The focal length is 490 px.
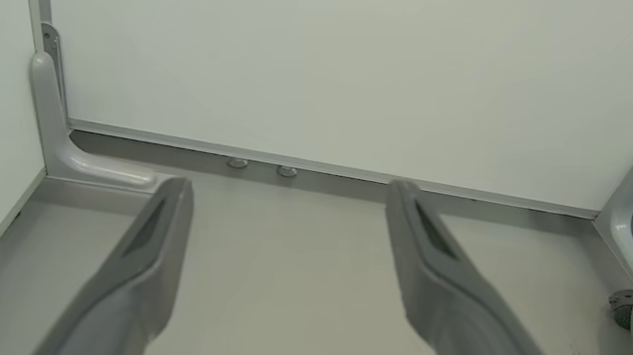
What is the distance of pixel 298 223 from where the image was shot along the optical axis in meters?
0.81

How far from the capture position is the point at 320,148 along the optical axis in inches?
31.84

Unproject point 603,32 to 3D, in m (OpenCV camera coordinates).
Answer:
(0.403, -0.206, 0.702)

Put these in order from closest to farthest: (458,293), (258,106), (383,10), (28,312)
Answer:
(458,293) < (28,312) < (383,10) < (258,106)

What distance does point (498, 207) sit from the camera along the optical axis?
968 millimetres

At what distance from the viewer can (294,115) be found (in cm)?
77.0

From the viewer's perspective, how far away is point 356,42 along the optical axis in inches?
27.52

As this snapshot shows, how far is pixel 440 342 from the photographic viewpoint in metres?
0.08

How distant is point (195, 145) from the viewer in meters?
0.80

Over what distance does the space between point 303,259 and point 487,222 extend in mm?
377

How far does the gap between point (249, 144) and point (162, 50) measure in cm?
20.5

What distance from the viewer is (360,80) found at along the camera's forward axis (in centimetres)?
73.6

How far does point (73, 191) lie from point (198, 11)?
1.159 ft

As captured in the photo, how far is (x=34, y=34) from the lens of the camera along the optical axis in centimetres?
56.2

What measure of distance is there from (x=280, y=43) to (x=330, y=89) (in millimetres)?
105

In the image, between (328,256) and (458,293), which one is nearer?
(458,293)

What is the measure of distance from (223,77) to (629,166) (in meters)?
0.69

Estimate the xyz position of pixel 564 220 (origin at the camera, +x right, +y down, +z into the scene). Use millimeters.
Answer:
(481, 82, 980)

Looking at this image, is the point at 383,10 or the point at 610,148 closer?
the point at 383,10

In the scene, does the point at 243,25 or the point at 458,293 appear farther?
the point at 243,25

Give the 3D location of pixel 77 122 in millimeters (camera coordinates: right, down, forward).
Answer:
(-395, -93, 769)

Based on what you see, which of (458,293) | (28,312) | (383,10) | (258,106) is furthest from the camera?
(258,106)

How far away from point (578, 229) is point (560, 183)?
0.523 feet
